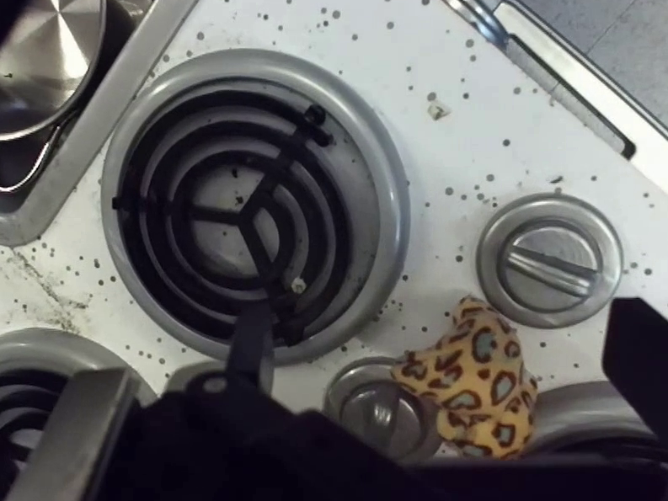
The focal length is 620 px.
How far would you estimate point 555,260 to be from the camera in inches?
9.58

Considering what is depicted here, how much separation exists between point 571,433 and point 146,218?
0.198 metres

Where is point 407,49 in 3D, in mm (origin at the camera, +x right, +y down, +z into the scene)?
(29, -80, 246)

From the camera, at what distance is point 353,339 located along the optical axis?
27.6 cm

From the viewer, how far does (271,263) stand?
261 millimetres

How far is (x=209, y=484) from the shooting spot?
0.380 feet

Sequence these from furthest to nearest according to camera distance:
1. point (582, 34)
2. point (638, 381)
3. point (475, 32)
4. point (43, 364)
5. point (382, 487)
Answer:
point (582, 34) > point (43, 364) > point (475, 32) > point (638, 381) > point (382, 487)

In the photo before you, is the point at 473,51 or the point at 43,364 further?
the point at 43,364

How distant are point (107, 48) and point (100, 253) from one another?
0.306 feet

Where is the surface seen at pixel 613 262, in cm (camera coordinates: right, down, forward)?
(10.8, 0.5, 23.9)

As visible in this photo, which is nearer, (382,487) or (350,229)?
(382,487)

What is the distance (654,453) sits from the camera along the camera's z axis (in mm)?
242

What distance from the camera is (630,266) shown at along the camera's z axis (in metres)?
0.243

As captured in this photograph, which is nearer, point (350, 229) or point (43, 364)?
point (350, 229)

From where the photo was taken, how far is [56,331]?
1.018ft

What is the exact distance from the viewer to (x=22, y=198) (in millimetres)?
294

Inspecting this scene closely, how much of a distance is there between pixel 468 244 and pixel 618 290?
61 millimetres

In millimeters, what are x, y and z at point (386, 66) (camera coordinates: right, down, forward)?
(21, -74, 249)

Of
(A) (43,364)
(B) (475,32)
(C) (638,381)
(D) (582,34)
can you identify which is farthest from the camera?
(D) (582,34)

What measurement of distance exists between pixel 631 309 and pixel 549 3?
0.759 metres

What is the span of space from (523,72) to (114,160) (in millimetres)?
171

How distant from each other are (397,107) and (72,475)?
19.7cm

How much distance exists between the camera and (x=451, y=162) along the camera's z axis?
25.1cm
